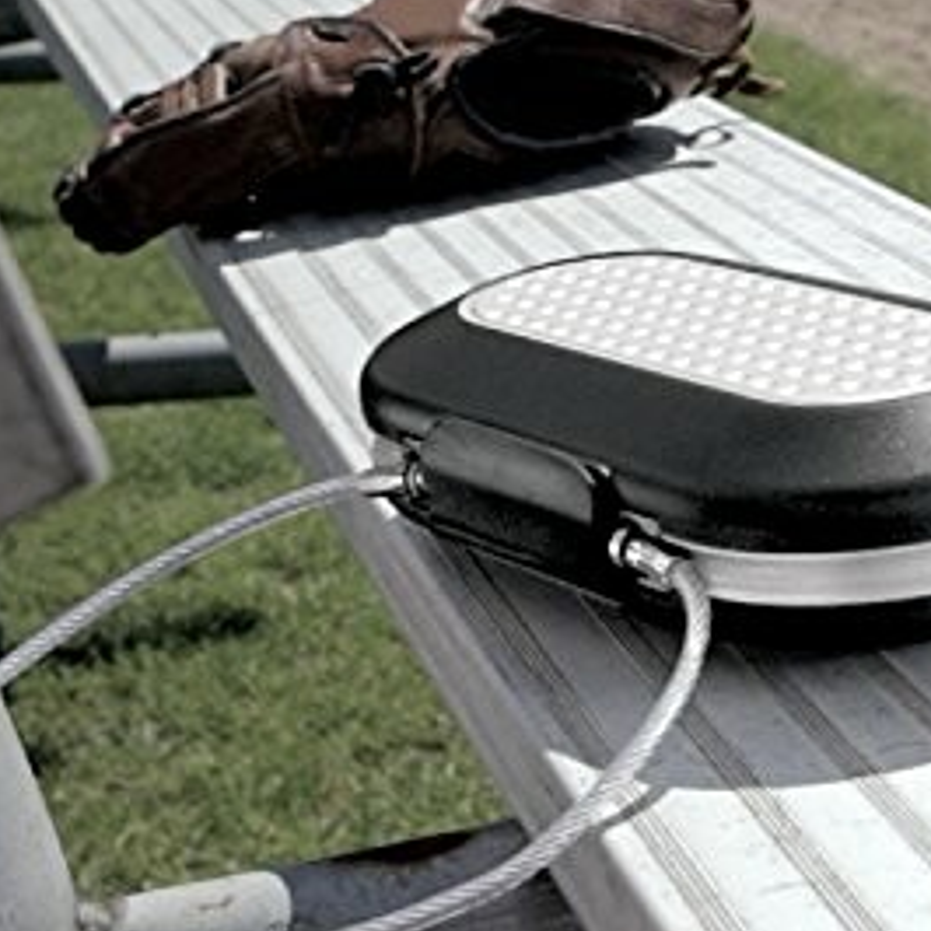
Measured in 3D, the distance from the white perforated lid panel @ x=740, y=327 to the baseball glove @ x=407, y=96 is 1.5 ft.
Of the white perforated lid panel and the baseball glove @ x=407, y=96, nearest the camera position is the white perforated lid panel.
